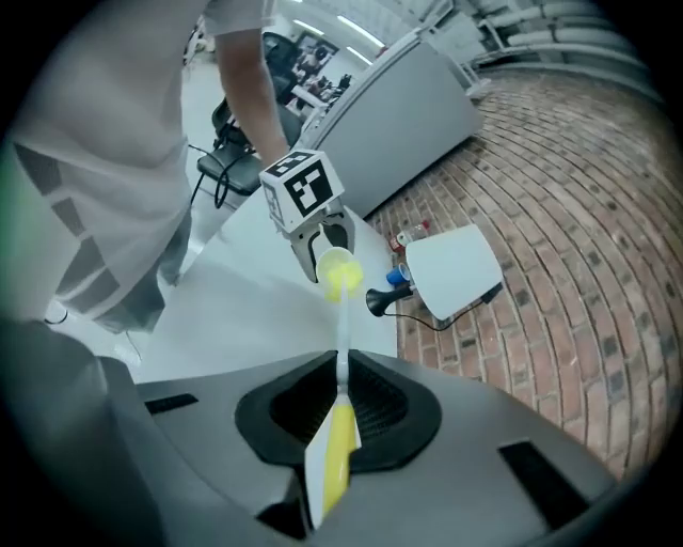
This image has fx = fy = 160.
Out of point (298, 197) and point (355, 333), closest to the camera is point (298, 197).
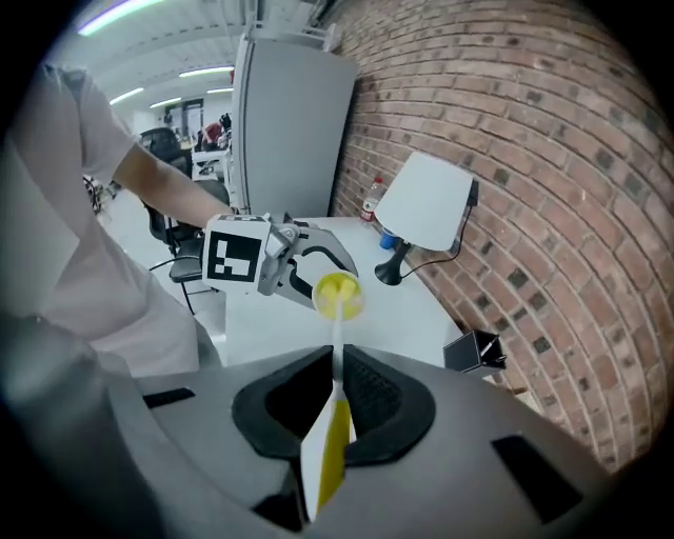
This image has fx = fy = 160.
Out of point (461, 332) and point (352, 273), closest to the camera is point (352, 273).
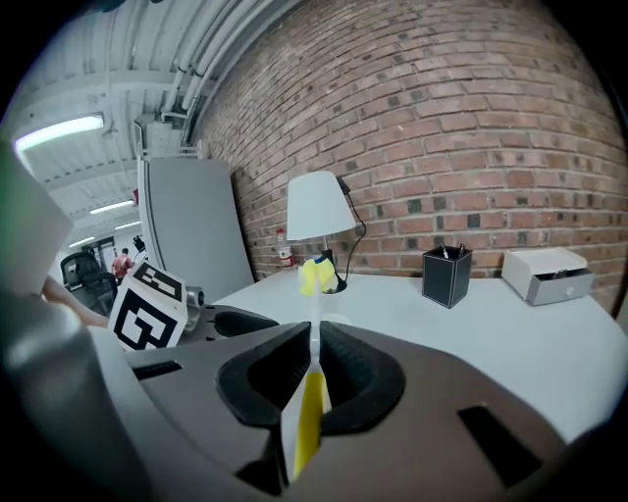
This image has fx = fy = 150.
Out of point (202, 236) and point (372, 258), closest to the camera is point (372, 258).
